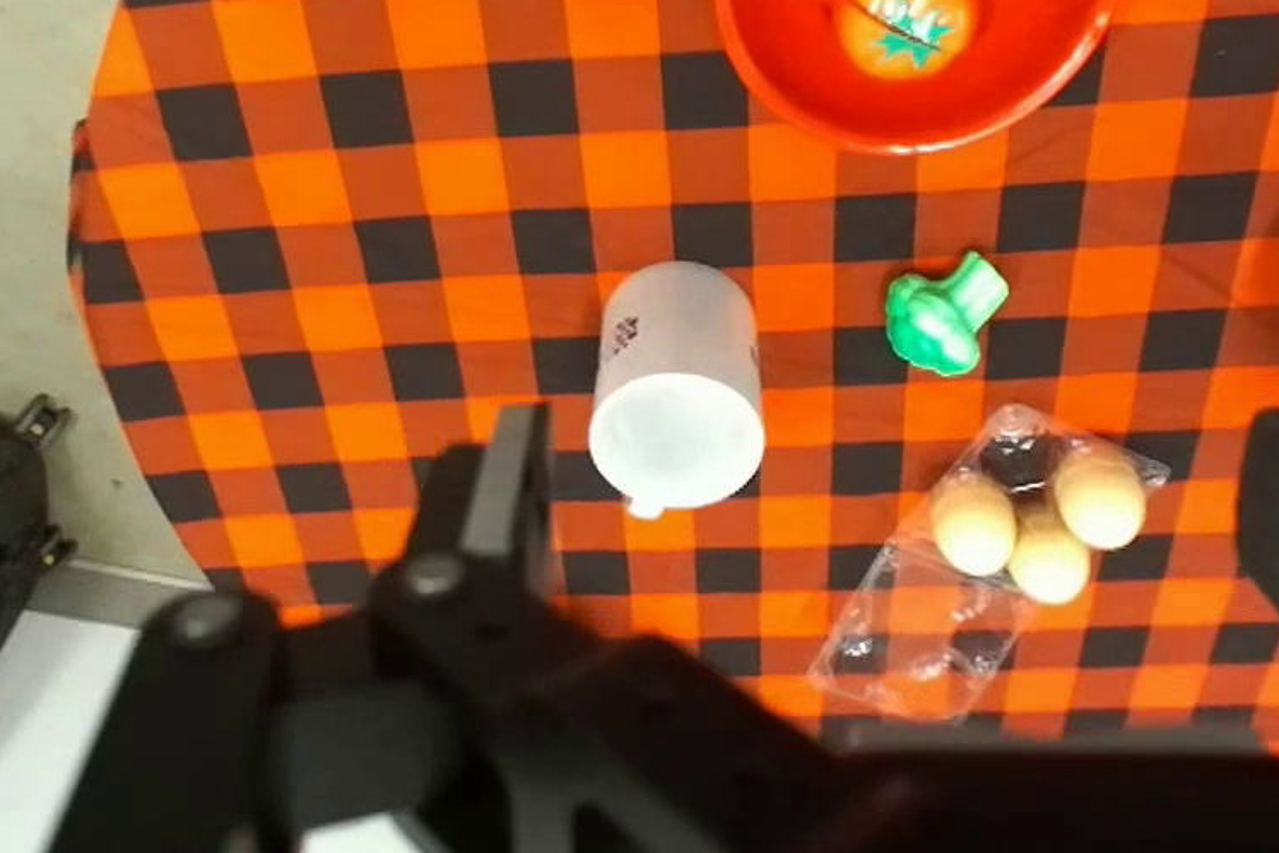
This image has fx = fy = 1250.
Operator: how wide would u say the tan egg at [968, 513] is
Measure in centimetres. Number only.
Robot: 4.5
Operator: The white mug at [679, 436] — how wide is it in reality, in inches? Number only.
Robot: 3.1
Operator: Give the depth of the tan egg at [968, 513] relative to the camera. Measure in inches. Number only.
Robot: 27.0
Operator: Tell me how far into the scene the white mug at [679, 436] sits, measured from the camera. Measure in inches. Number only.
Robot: 23.0
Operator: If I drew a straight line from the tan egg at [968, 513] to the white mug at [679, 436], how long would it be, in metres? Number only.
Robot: 0.197
